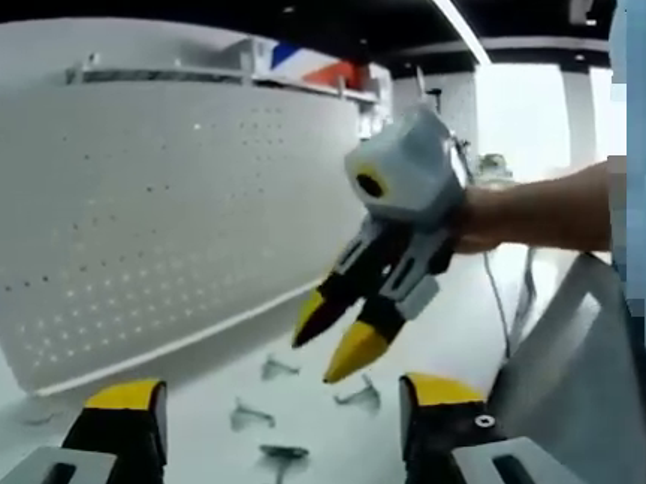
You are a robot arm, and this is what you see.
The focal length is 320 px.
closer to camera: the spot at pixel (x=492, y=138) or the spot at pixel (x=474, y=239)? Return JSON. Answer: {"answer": "spot at pixel (x=474, y=239)"}
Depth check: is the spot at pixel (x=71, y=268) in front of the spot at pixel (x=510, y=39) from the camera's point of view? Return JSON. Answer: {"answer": true}
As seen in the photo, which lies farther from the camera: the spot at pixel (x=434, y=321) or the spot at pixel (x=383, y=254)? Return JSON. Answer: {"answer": "spot at pixel (x=434, y=321)"}
